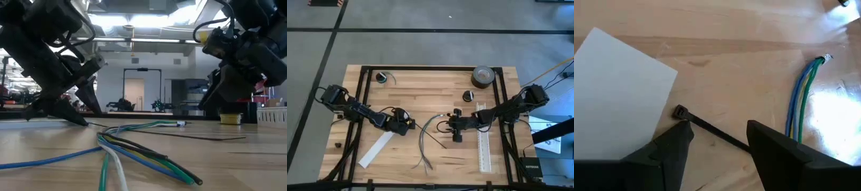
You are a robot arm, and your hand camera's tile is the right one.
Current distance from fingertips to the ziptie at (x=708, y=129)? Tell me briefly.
The distance from the fingertips to the ziptie at (x=708, y=129) is 0.4 centimeters.
